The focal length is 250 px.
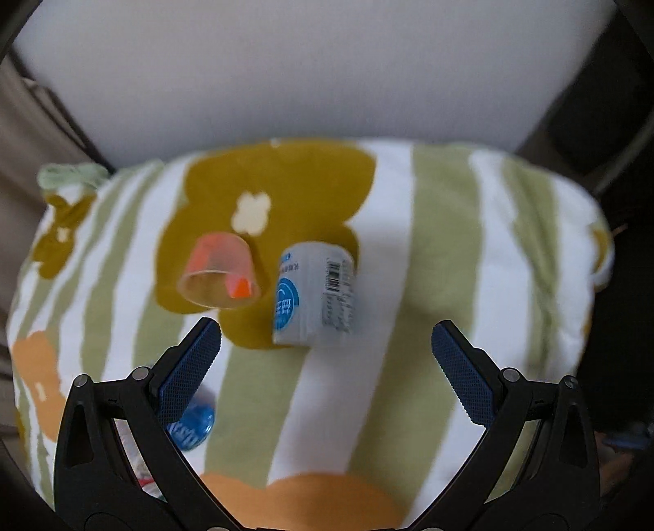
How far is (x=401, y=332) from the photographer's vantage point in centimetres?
20.3

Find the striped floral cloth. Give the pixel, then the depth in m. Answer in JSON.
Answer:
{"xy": [442, 253], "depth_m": 0.214}

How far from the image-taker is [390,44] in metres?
0.233

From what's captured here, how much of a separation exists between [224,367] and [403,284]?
0.619 ft

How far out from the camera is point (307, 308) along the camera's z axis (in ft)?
0.512

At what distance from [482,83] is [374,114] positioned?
0.191 m

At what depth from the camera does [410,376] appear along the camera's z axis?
0.189 meters

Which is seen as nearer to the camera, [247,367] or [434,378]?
[434,378]

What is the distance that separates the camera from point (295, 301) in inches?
6.25

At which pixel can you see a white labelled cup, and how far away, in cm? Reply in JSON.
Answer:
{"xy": [315, 294], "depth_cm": 16.0}

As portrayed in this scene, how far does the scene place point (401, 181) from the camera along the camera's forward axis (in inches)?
9.19

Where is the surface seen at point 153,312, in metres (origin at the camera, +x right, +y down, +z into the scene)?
(-0.210, 0.069, 0.247)

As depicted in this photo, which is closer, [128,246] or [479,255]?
[479,255]

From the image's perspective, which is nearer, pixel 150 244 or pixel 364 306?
pixel 364 306

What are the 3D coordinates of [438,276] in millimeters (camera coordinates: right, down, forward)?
(101, 19, 211)

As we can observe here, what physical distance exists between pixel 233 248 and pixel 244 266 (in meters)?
0.022

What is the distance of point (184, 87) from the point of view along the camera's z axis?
0.328m

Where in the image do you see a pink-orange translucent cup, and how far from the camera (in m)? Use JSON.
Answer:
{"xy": [219, 272], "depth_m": 0.214}

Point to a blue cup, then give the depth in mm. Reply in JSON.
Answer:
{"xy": [192, 425], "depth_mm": 183}

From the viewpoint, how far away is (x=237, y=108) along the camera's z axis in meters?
0.393

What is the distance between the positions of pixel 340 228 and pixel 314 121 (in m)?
0.286
